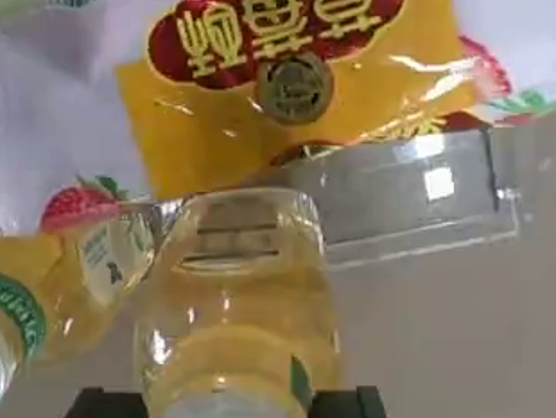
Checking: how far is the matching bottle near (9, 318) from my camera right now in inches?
9.3 in
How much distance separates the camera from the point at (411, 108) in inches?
6.6 in
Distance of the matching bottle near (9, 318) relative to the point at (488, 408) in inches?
10.4 in
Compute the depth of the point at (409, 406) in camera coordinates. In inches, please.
15.2 in
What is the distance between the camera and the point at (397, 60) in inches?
6.4 in
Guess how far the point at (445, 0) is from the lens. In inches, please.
6.3 in
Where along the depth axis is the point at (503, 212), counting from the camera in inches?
13.8 in
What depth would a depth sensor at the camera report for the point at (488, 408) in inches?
15.1 in
